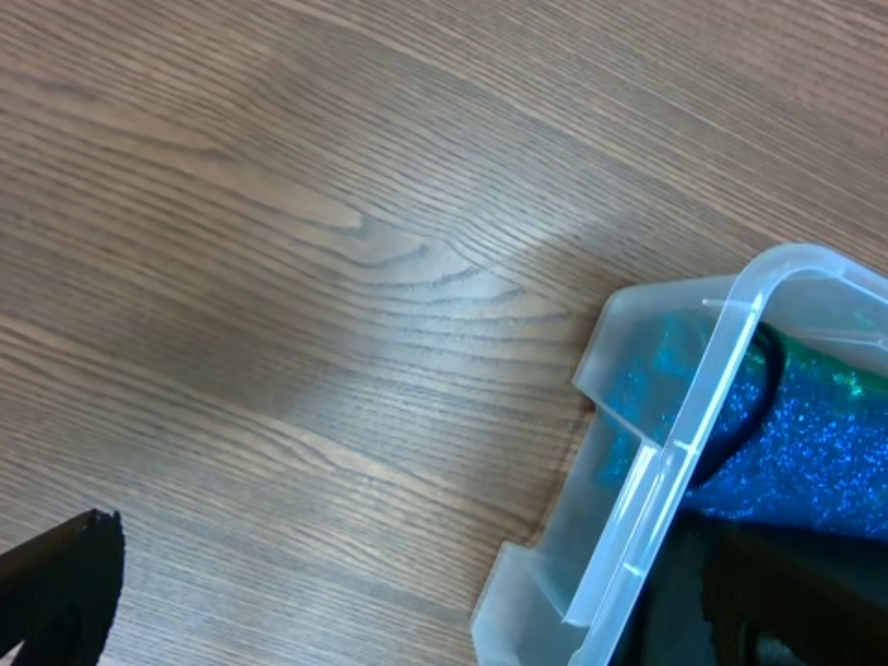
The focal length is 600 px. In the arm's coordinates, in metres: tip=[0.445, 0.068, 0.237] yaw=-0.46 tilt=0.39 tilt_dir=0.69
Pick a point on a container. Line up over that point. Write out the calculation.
Container: pixel (581, 611)
Where the gripper would land: (336, 353)
Error right in the image: about 0.091 m
Error up in the image: about -0.090 m
Image right, in the arm's axes = (cos(yaw), sin(yaw)) = (cos(-0.46), sin(-0.46)) = (0.896, -0.444)
Image up, in the arm's axes = (-sin(yaw), cos(yaw)) = (0.444, 0.896)
Move = error right * image right + error up * image up = 0.091 * (0.896, -0.444) + (-0.090) * (0.444, 0.896) = (0.042, -0.121) m
Target = tip + move = (0.445, 0.068) + (0.042, -0.121) = (0.487, -0.053) m
Length of the move = sqrt(0.042^2 + (-0.121)^2) = 0.128 m
Lined up before moving (within 0.02 m)? 0.128 >= 0.02, so no
